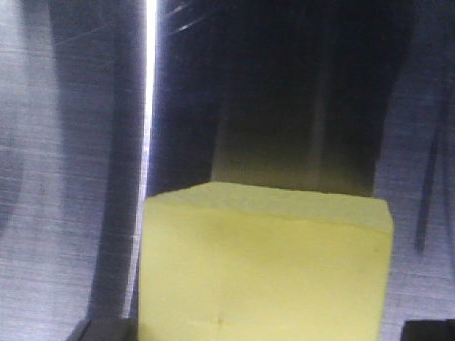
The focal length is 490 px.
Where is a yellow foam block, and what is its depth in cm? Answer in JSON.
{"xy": [264, 279], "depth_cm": 10.6}
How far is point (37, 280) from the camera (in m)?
0.19
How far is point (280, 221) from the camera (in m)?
0.11
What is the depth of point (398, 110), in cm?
16.6
